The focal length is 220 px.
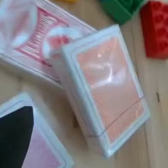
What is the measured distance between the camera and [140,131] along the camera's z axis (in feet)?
0.71

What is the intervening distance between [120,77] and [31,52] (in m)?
0.07

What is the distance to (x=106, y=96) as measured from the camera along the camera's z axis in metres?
0.17

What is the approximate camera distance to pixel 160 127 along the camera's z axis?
229 mm

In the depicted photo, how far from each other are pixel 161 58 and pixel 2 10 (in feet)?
0.57

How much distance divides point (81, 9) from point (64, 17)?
4.0cm

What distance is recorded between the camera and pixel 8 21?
163mm

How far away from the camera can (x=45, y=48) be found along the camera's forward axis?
171mm

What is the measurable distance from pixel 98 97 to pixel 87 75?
0.02m

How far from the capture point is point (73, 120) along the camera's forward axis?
0.618ft

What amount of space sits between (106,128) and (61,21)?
0.315ft

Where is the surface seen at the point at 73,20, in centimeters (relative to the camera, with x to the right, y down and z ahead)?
(-0.9, -5.5, 18.8)

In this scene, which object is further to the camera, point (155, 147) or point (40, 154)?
point (155, 147)

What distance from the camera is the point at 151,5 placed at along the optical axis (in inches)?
9.40

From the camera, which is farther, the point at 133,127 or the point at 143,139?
the point at 143,139

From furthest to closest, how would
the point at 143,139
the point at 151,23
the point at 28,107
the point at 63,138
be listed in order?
the point at 151,23, the point at 143,139, the point at 63,138, the point at 28,107

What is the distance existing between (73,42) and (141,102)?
0.08 m

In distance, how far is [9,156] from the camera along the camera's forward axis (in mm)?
83

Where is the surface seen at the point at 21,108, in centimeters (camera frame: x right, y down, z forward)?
(-2.9, 1.2, 10.2)

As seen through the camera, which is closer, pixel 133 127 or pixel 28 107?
pixel 28 107

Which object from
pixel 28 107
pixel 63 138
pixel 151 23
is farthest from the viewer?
pixel 151 23

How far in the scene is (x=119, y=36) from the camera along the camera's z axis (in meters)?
0.18

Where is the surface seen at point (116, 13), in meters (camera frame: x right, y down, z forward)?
(0.034, -0.073, 0.220)
